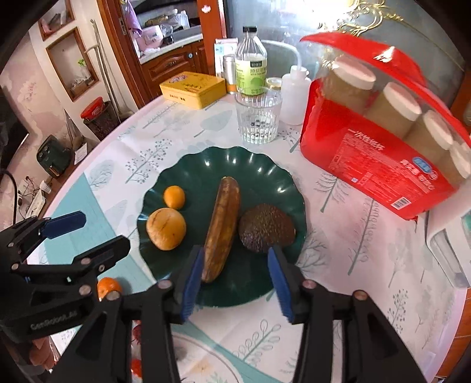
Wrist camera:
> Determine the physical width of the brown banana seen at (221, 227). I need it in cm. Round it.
3
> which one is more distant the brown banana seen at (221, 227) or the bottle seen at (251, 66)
bottle
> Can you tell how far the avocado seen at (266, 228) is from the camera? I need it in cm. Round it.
19
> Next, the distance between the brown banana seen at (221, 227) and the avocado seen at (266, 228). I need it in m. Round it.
0.05
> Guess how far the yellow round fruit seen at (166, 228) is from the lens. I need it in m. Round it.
0.21
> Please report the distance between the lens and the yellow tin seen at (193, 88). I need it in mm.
370
